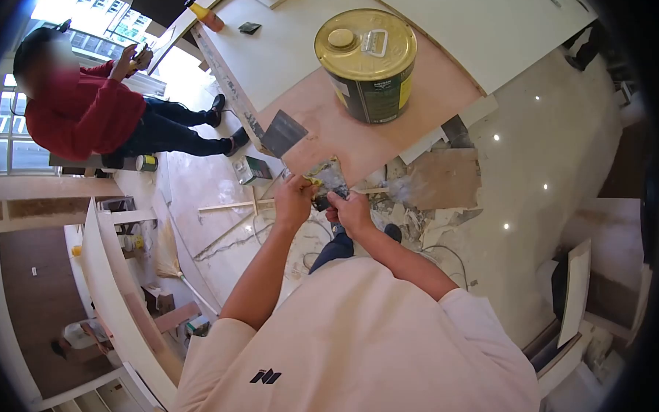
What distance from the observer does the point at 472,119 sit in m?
1.11

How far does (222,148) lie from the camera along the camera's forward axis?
4.263 feet

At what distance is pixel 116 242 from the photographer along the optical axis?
120.1 cm

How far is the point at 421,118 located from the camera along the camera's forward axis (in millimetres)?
454

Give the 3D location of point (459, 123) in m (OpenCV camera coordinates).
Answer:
(0.780, -0.495, 1.128)

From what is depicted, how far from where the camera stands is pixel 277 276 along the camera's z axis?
38.4cm

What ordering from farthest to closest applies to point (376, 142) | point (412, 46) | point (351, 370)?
point (376, 142), point (412, 46), point (351, 370)

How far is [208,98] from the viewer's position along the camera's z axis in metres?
1.56

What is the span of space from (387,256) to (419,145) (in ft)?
3.21

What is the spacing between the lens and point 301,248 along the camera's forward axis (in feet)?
4.42

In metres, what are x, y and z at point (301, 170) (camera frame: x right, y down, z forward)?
(-0.066, -0.083, 0.525)

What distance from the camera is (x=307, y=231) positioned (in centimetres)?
133.7

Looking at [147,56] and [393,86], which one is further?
[147,56]

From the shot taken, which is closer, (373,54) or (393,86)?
(373,54)

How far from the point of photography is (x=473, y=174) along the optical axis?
1131mm

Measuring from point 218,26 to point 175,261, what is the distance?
6.328 feet

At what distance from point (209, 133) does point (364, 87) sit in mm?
1606

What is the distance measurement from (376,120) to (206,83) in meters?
1.91

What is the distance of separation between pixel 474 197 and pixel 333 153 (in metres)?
1.06

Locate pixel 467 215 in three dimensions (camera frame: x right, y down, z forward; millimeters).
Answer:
(825, 48, 1168)

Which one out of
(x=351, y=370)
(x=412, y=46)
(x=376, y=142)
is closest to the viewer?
(x=351, y=370)

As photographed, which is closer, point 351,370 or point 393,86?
point 351,370

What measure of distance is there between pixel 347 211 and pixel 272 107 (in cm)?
33.6
